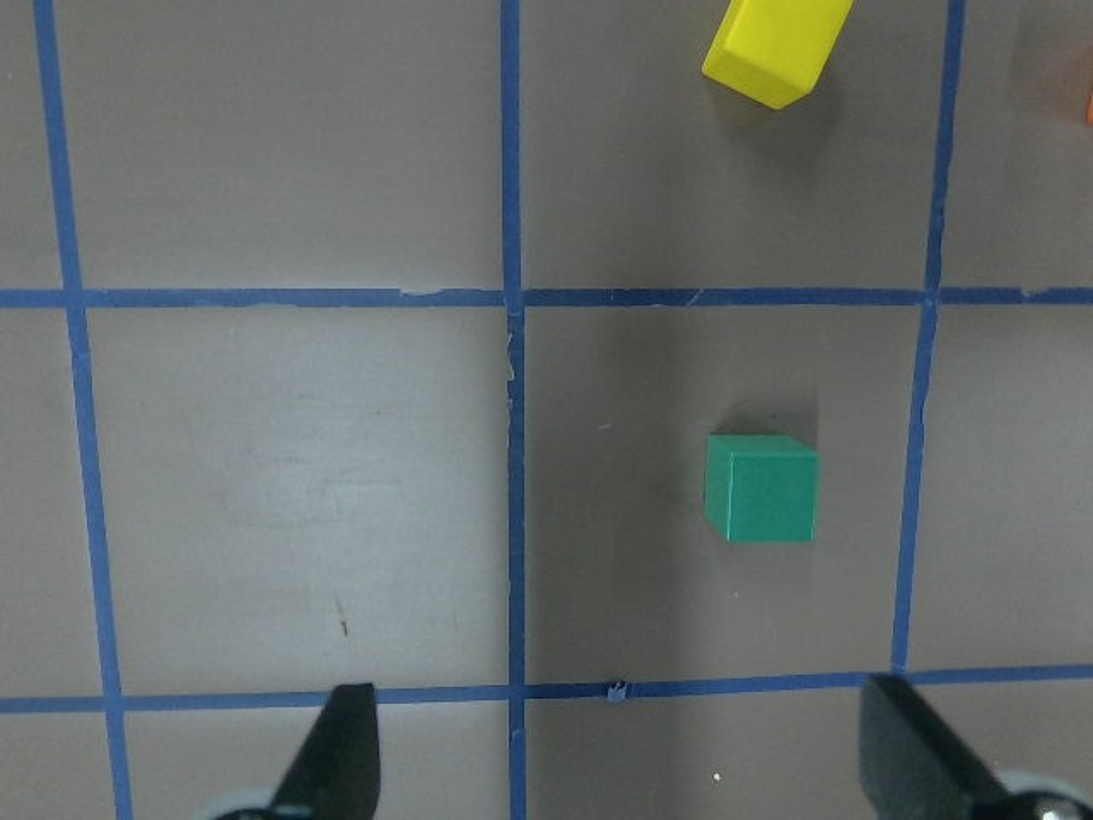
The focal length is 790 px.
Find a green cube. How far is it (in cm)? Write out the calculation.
Position in the image: (760, 477)
Edges: (706, 489), (817, 489)
Size in pixels = 817 − 706 = 111 px
Real size ≈ 6.0 cm
Depth = focal length × real size / size in pixels = 790 × 6.0 / 111 = 42.7 cm
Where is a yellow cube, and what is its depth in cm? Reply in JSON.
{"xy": [772, 46], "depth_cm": 38.0}
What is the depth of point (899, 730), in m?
0.128
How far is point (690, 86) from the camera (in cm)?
42.7
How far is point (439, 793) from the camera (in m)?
0.492
